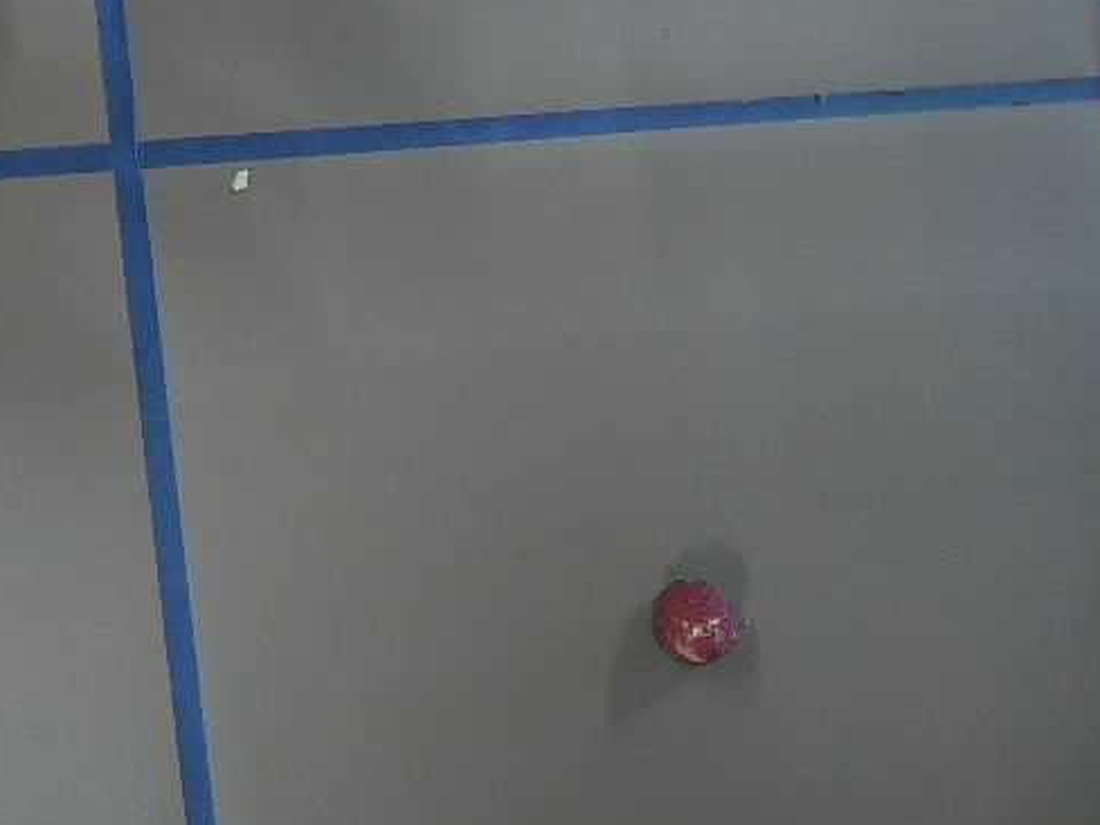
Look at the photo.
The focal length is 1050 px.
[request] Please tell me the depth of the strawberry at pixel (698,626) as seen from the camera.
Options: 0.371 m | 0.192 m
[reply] 0.371 m
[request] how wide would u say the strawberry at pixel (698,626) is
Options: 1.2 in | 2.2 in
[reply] 1.2 in
